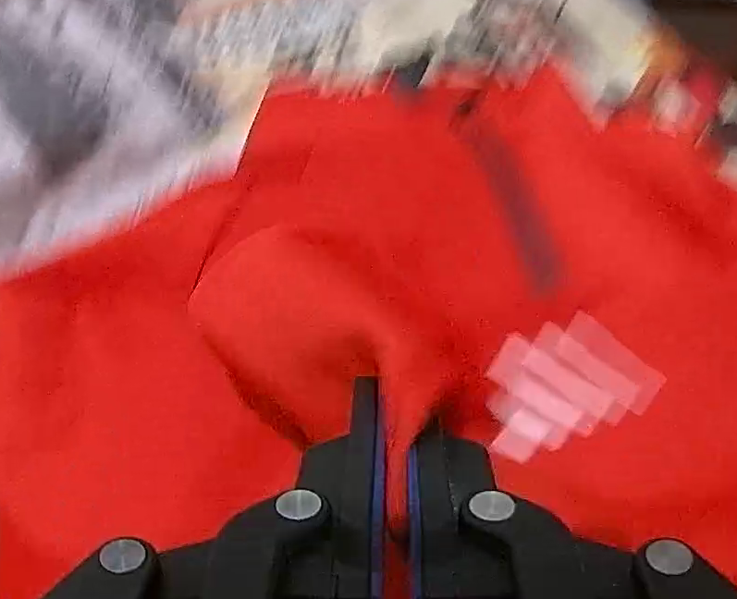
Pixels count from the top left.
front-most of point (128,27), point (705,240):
point (705,240)
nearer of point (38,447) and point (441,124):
point (38,447)
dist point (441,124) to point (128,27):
25.4 cm
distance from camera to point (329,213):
26.5 cm
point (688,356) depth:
21.2 cm
